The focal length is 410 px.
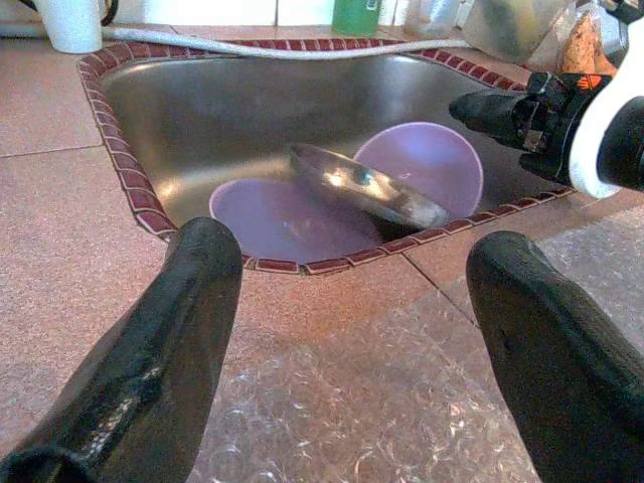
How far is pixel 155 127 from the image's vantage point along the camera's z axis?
384 mm

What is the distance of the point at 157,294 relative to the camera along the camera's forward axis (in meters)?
0.070

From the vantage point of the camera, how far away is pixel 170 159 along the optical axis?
16.09 inches

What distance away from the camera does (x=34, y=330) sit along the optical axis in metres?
0.131

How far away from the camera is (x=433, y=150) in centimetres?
42.9

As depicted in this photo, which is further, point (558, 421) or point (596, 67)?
point (596, 67)

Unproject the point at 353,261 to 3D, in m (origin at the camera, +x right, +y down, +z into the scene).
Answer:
(0.013, 0.008, 0.181)

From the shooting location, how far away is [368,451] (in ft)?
0.380

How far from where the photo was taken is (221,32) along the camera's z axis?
1.472ft

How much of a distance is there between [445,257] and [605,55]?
1.426ft

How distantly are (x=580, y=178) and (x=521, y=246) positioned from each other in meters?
0.197

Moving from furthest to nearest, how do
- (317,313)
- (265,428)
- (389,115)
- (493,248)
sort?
(389,115), (317,313), (265,428), (493,248)

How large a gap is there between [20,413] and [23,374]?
0.041 feet

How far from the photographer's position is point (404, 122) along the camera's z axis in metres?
0.553

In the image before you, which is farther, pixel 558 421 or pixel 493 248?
pixel 493 248

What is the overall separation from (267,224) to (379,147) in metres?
0.156

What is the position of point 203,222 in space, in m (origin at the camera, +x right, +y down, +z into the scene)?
(-0.030, -0.005, 0.100)

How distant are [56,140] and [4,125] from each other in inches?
1.36

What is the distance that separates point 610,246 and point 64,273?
0.261 meters

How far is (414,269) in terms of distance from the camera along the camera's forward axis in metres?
0.181

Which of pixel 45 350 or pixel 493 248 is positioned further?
pixel 45 350

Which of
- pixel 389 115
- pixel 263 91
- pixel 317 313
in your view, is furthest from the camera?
pixel 389 115

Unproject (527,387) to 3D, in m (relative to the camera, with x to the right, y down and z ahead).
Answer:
(0.039, 0.027, 0.076)
